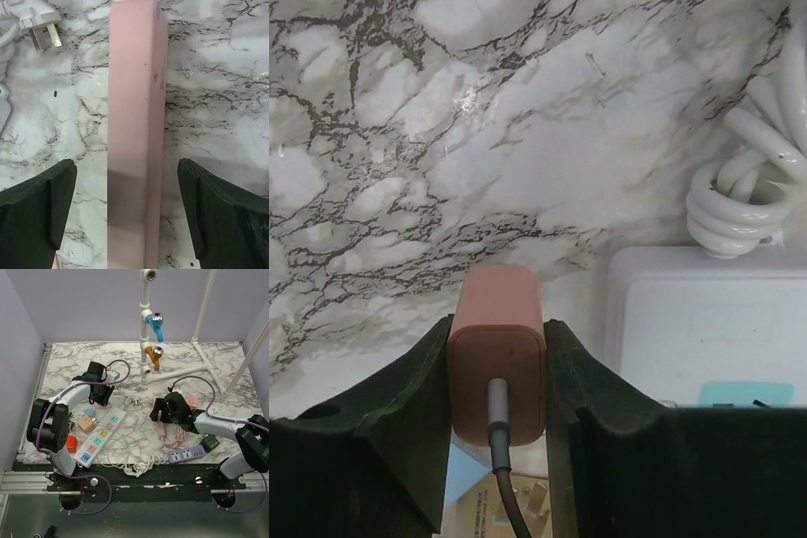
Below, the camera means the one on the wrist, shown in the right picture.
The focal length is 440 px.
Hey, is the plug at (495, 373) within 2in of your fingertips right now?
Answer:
Yep
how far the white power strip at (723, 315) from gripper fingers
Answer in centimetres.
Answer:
7.5cm
